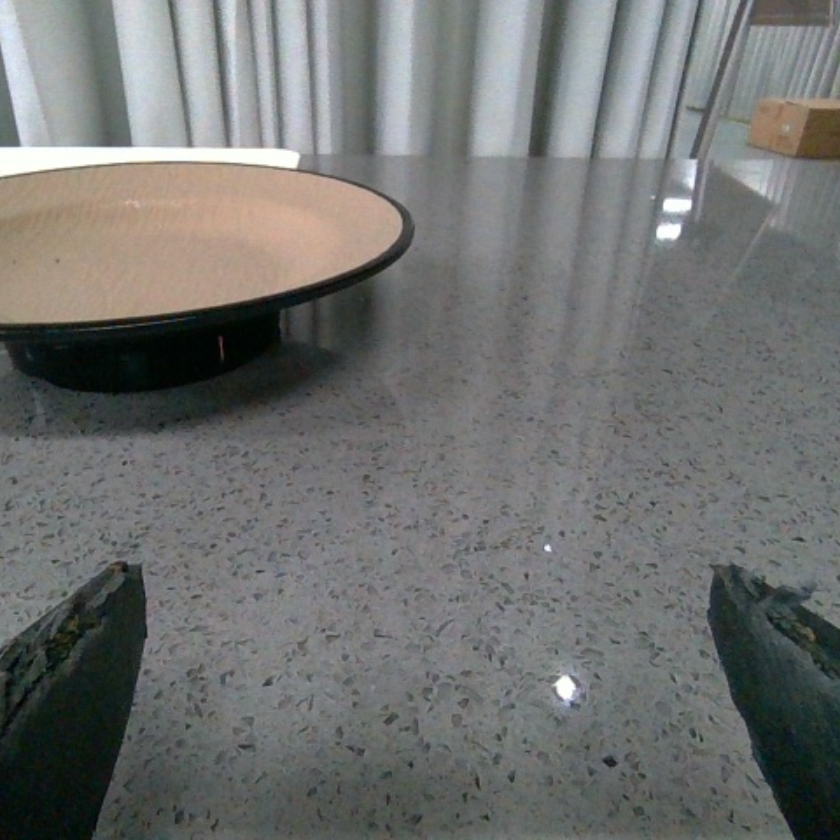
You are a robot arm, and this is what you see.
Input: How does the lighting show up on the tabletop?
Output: Bright lights reflect off the glossy surface as small white glints.
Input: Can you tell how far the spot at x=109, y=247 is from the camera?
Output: Approximately 13 inches
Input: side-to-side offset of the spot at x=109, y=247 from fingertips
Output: 5 inches to the left
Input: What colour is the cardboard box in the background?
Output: Brown
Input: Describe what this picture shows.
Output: A round, shallow dish with a tan inside and a dark rim sits on a shiny speckled grey surface, with pale curtains and a cardboard box behind it and dark gripper fingertips at the lower corners.
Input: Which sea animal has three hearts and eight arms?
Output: An octopus
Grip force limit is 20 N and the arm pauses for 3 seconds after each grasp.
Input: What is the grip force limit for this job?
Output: 20 N
